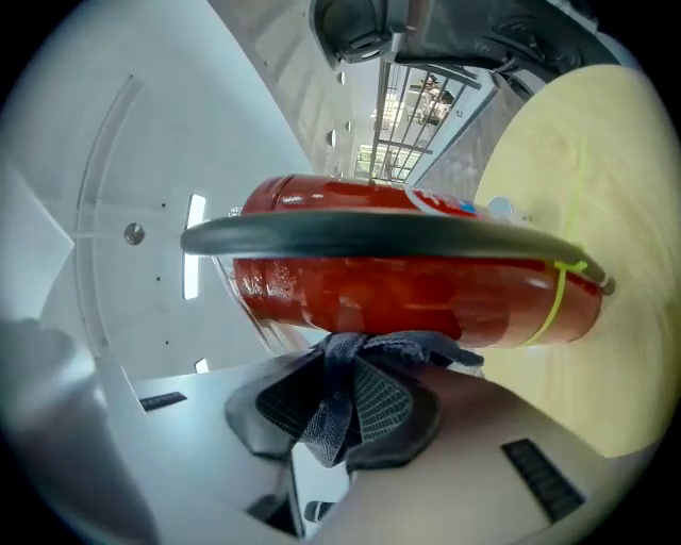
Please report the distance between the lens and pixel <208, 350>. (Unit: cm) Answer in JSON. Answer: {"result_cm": 271.5}
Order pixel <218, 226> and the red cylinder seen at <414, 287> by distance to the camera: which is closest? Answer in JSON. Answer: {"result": "pixel <218, 226>"}
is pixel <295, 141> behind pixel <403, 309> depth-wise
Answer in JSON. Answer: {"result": true}
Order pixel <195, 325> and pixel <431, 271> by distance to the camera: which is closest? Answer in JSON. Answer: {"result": "pixel <431, 271>"}
